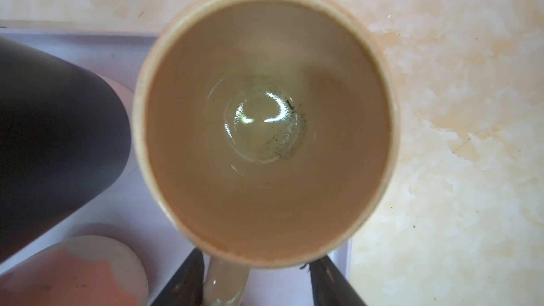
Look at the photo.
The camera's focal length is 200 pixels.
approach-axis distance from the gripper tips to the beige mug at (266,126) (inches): 2.7
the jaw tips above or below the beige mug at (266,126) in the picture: below
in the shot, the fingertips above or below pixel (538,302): above
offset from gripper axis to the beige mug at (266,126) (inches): right: 0.4, then up: 1.3
